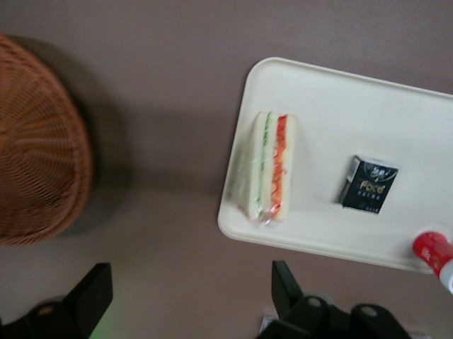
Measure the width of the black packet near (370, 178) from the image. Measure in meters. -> About 0.055 m
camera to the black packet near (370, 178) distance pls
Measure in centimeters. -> About 36.4 cm
